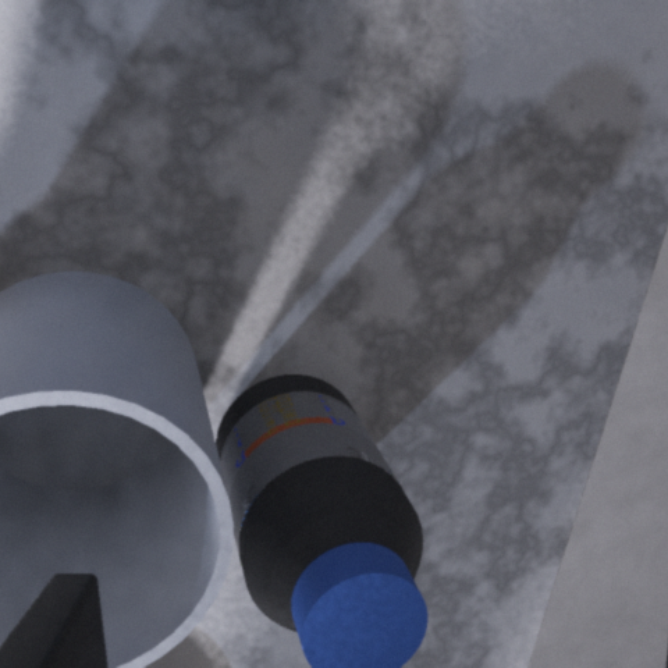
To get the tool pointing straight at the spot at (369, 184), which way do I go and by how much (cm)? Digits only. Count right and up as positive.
[-0.5, 5.0]

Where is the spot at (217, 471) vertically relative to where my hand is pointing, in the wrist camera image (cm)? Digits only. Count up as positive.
0.4

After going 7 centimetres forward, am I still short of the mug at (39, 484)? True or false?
True

